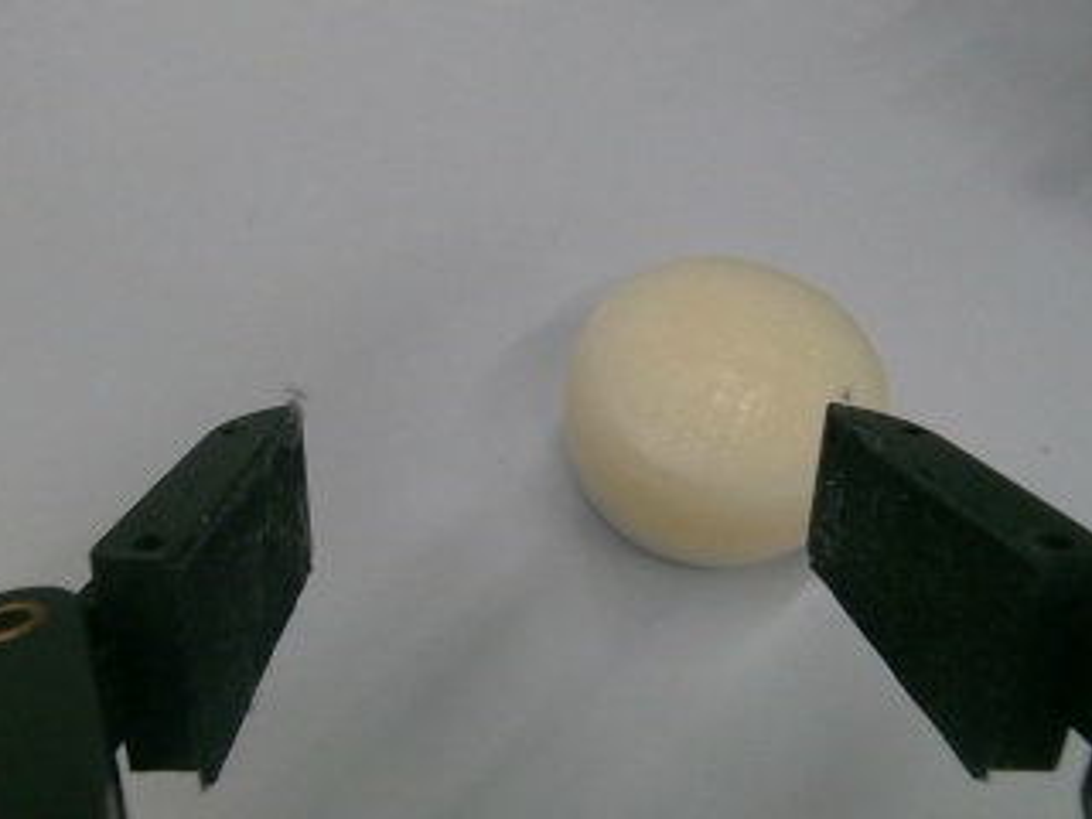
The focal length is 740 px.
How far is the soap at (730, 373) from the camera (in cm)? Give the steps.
Actual size ≈ 6.8 cm
Opposite edges: (632, 541), (789, 273)
Size in pixels = sqrt((789 - 632)^2 + (541 - 273)^2) = 311 px
Distance = focal length * actual size / size in pixels = 740 * 6.8 / 311 = 16.2 cm
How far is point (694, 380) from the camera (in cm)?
14.8
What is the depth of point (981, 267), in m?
0.210
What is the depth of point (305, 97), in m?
0.258
